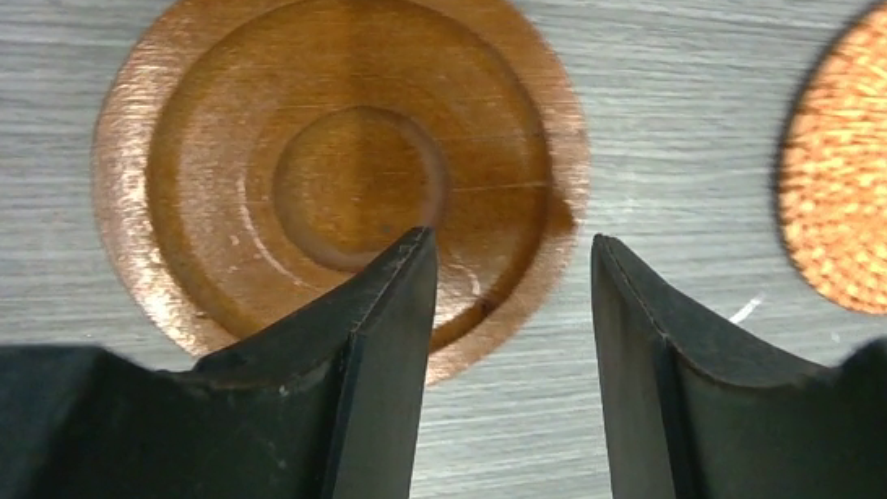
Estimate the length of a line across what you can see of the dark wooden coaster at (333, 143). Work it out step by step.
True size ~ 11.1 cm
Edge pixels: (98, 128), (587, 185)
Size in the image = sqrt((587 - 98)**2 + (185 - 128)**2) = 492 px
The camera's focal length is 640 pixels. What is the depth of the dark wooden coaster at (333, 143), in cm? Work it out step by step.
Distance = focal length * true size / size in the image = 640 * 11.1 / 492 = 14.4 cm
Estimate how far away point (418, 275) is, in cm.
12.0
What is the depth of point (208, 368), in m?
0.040
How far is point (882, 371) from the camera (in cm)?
3.7
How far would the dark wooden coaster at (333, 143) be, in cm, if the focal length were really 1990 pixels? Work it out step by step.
Distance = focal length * true size / size in the image = 1990 * 11.1 / 492 = 44.9 cm
